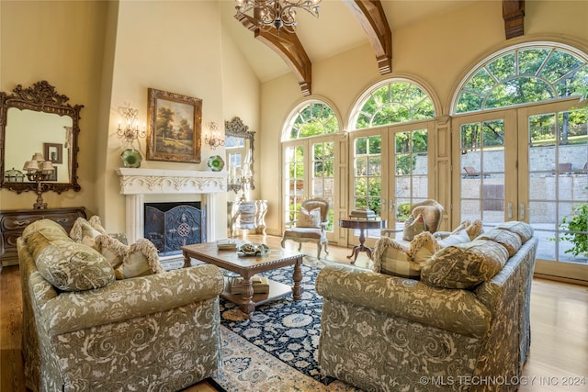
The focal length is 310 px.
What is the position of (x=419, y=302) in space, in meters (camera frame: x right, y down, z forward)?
(0.58, 0.49, 1.44)

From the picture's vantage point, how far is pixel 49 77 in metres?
4.89

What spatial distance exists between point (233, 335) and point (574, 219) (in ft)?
13.7

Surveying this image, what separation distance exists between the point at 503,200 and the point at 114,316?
465cm

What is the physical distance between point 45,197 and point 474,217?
6.50 m

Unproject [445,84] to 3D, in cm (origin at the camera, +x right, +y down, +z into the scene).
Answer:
(226, -168, 468)

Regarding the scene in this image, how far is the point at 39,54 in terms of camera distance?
479cm

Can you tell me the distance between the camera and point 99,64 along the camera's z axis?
17.4 ft

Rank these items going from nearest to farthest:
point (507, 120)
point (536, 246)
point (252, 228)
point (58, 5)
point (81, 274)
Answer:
point (81, 274), point (536, 246), point (507, 120), point (58, 5), point (252, 228)

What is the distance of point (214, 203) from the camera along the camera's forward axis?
5867 mm

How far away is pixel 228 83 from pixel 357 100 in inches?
119

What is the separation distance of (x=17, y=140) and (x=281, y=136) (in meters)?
4.61

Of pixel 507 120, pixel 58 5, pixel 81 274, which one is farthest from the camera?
pixel 58 5

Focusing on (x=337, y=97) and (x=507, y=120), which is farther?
(x=337, y=97)

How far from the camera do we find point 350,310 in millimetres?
1725

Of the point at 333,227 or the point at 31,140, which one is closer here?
the point at 31,140

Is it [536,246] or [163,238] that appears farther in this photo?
[163,238]

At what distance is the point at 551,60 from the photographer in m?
3.95

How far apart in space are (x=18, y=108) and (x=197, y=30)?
3.04 meters

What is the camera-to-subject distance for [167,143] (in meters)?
5.31

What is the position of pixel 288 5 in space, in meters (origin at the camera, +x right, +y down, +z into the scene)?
(-0.06, -1.96, 3.22)

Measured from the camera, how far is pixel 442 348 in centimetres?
141

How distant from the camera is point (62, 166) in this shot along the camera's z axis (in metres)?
5.01
